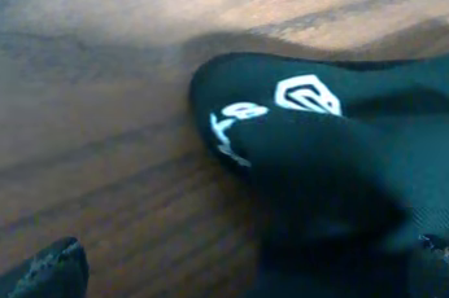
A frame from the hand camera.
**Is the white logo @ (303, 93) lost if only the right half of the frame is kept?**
no

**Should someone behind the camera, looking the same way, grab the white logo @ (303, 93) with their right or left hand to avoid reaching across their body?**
right

